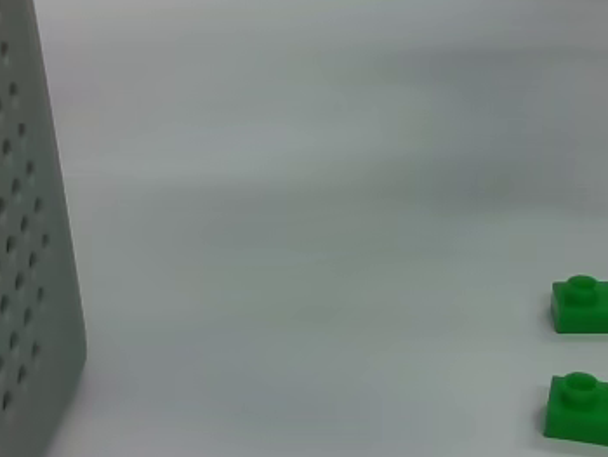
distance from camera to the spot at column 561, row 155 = 0.435 m
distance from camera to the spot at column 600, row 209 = 0.394 m
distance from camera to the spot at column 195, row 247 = 0.388 m
